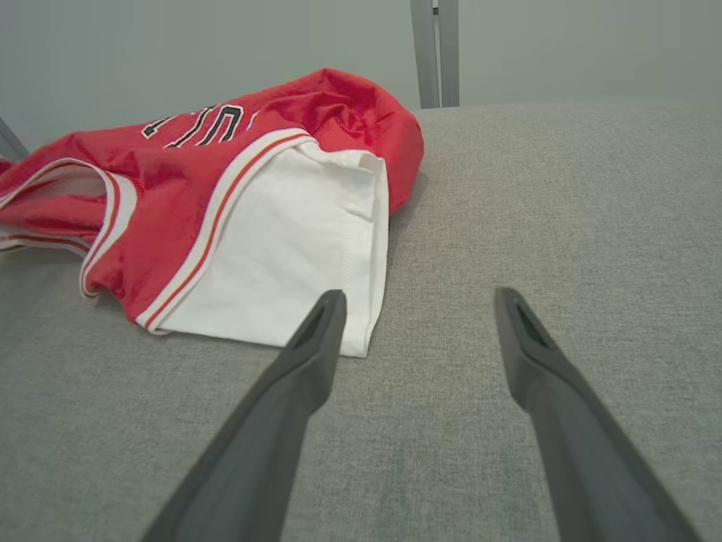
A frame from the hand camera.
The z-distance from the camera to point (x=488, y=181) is 27.3 cm.
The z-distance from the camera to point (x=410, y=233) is 24.7 cm.
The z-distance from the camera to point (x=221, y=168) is 23.8 cm.
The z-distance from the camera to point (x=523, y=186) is 26.2 cm.
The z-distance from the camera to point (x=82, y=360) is 23.5 cm.
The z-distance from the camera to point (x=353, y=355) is 19.4 cm.
